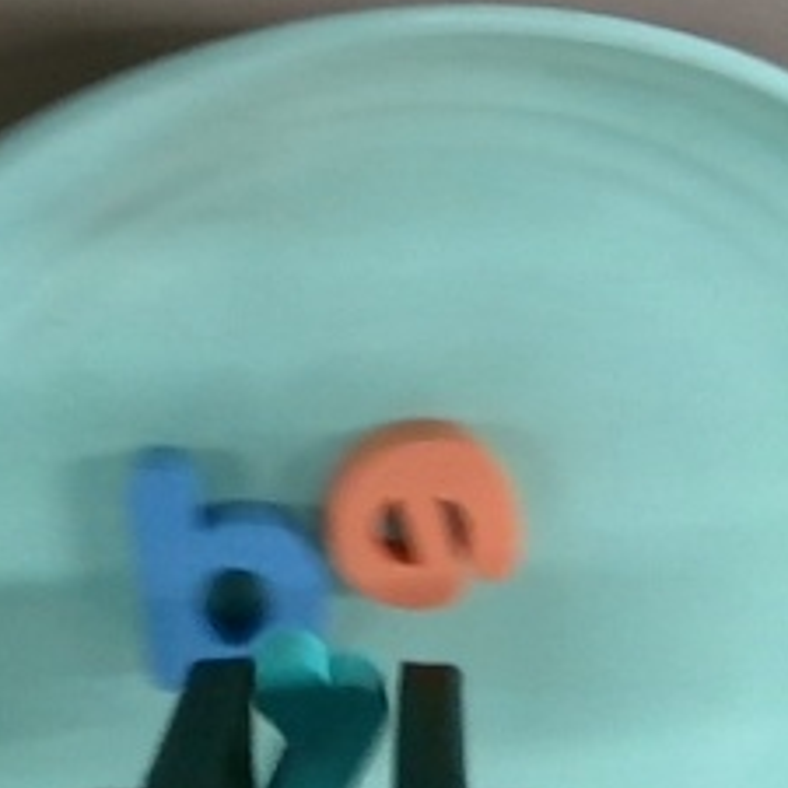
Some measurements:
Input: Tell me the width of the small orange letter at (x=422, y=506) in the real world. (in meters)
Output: Looks like 0.026 meters.
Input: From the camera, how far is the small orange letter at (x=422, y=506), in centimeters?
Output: The camera is 18.3 centimeters from the small orange letter at (x=422, y=506).
